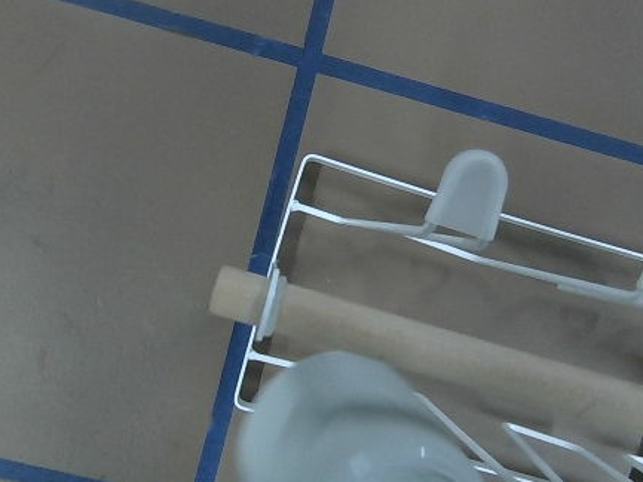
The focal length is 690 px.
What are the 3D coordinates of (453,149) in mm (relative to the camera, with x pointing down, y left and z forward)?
(-47, -68, 356)

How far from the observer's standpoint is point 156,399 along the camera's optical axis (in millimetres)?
347

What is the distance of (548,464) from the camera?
356 mm

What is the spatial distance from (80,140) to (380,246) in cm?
15.8

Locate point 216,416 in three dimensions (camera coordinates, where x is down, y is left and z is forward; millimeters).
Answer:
(89, 54, 349)

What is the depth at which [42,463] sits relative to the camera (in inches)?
13.55

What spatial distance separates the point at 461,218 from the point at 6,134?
24.8 centimetres

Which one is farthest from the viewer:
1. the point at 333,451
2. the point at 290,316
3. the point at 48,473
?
the point at 48,473

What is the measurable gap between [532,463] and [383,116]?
19.7cm

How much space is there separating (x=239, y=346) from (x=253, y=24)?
0.162m

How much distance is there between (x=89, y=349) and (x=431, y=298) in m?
0.174

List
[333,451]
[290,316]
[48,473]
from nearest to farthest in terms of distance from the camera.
[290,316]
[333,451]
[48,473]

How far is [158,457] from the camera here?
347 millimetres

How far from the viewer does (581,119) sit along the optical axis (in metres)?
0.360

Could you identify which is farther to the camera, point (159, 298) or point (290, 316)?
point (159, 298)

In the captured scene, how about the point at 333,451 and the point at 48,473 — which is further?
the point at 48,473

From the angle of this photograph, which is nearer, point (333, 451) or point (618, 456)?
point (333, 451)

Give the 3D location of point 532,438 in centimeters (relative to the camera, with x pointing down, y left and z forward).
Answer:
(10.4, -11.1, 35.5)

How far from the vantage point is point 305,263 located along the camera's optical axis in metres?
0.351

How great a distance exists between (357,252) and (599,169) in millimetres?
134

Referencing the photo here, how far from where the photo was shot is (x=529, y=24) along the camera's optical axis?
35.9 centimetres

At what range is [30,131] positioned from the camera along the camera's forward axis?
1.138 ft

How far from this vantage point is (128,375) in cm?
34.7
